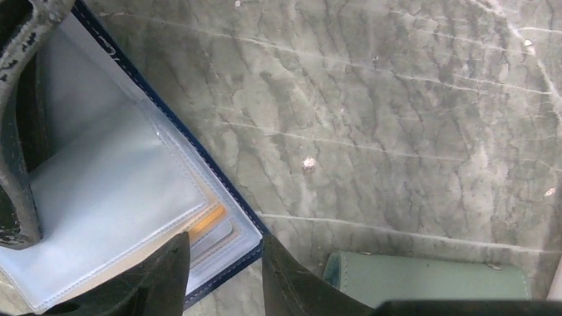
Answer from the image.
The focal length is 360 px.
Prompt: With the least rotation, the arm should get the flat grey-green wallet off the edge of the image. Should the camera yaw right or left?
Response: left

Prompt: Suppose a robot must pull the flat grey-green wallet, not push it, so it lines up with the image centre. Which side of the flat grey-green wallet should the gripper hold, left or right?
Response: left

